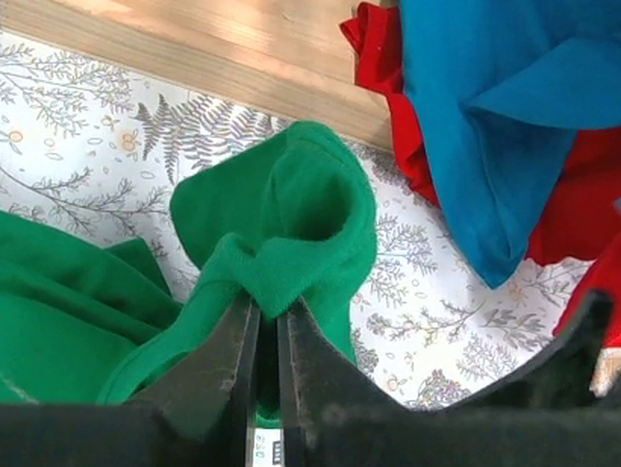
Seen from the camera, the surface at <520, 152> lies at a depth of 20.4 inches.
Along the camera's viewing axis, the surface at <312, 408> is 3.1 inches out.
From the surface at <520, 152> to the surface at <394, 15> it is 7.1 inches.
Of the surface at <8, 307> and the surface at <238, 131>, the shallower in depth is the surface at <8, 307>.
